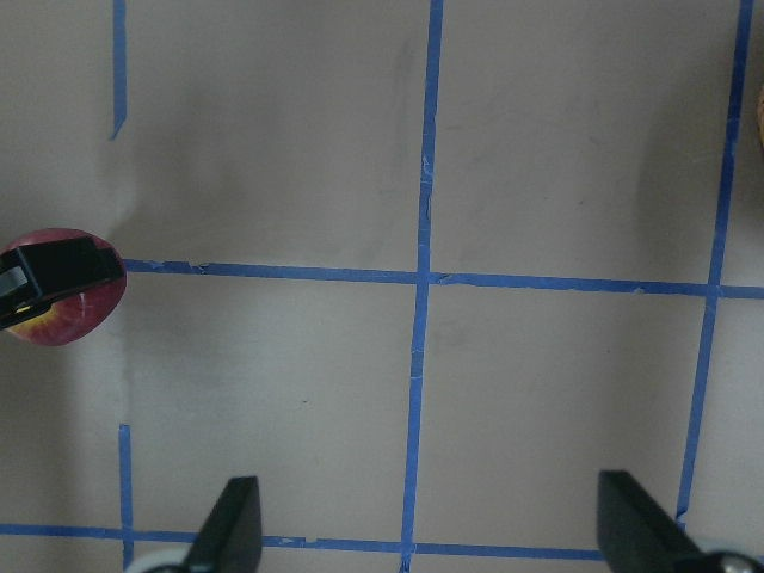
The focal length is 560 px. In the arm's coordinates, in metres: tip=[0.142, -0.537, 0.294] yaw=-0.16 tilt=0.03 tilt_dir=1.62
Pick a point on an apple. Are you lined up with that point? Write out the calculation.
Apple: pixel (75, 315)
Spot straight below the gripper: (402, 327)
Error right in the image ≈ -0.212 m
Error up in the image ≈ 0.028 m
Image right, in the arm's axes = (cos(yaw), sin(yaw)) = (cos(-0.16), sin(-0.16)) = (0.987, -0.159)
Image up, in the arm's axes = (-sin(yaw), cos(yaw)) = (0.159, 0.987)
Move = error right · image right + error up · image up = -0.212 · (0.987, -0.159) + 0.028 · (0.159, 0.987) = (-0.205, 0.061) m
Goal = tip + move = (0.142, -0.537) + (-0.205, 0.061) = (-0.063, -0.476) m
Distance to move = √((-0.205)² + 0.061²) = 0.214 m
Lined up (within 0.02 m)? 0.214 ≥ 0.02, so no
